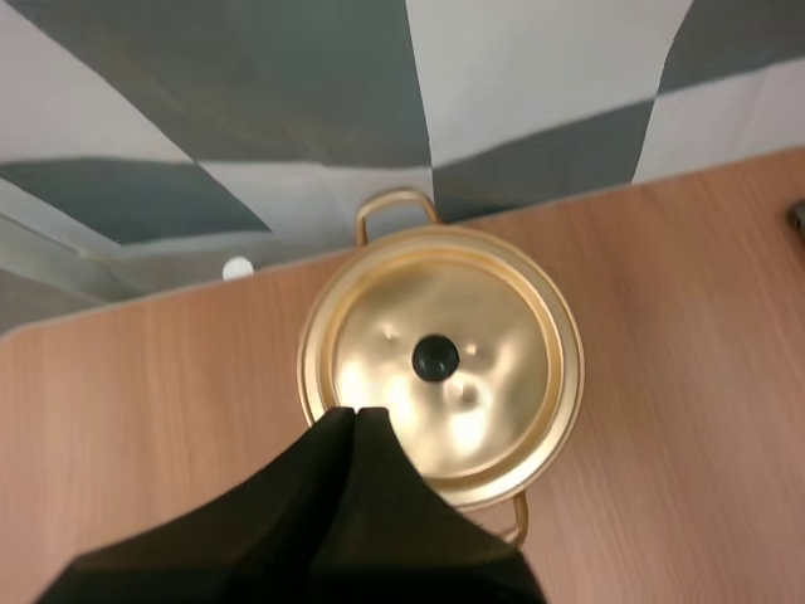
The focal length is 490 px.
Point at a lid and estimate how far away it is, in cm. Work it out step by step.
Location: (443, 330)
Edge pixels: (328, 285), (570, 427)
Span in the image = sqrt((570 - 328)^2 + (427 - 285)^2) = 281 px
Physical span ≈ 16.9 cm
Depth = focal length * physical span / span in the image = 490 * 16.9 / 281 = 29.5 cm
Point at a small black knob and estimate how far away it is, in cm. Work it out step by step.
Location: (434, 357)
Edge pixels: (418, 375), (451, 342)
Span in the image = sqrt((451 - 418)^2 + (375 - 342)^2) = 47 px
Physical span ≈ 2.6 cm
Depth = focal length * physical span / span in the image = 490 * 2.6 / 47 = 27.1 cm
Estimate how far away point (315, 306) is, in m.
0.310
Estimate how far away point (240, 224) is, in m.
0.437
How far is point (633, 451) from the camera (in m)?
0.340
